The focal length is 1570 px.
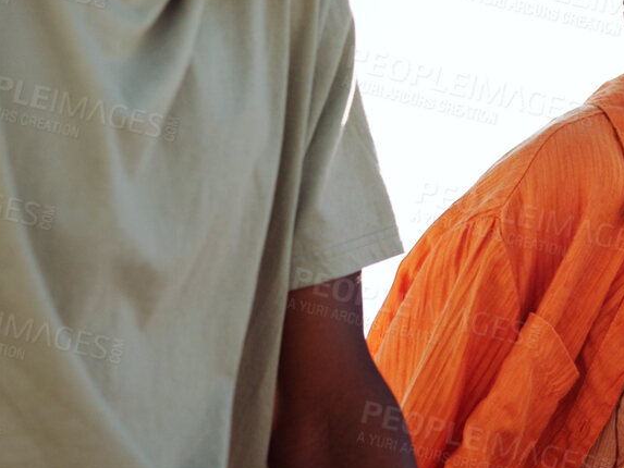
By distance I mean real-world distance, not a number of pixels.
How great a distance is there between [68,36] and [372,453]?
22.7 inches

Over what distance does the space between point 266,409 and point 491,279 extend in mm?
666

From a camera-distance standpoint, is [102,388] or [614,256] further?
[614,256]

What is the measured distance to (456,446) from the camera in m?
2.16

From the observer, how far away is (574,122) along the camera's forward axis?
236 cm

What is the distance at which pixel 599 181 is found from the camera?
228 cm

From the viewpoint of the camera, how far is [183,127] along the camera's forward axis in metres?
1.43

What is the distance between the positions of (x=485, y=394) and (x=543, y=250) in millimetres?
230

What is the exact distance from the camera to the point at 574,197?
227 centimetres

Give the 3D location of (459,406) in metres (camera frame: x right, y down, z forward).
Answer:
(0.20, 0.24, 2.17)

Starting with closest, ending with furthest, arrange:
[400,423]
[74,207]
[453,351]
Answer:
[74,207], [400,423], [453,351]

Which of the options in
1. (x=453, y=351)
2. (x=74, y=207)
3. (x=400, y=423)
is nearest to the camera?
(x=74, y=207)

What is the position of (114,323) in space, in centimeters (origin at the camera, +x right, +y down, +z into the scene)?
(-16, 7, 134)

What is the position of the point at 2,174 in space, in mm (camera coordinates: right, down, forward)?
(-237, -46, 1274)

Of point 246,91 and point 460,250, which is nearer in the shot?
point 246,91

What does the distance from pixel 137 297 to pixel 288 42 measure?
36 centimetres

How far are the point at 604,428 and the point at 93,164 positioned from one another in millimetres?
1097

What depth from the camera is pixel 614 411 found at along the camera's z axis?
2.20 metres

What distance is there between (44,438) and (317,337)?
1.47ft

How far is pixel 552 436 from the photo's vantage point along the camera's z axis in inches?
84.9

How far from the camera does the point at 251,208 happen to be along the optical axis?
1.49m

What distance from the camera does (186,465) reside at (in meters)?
1.41
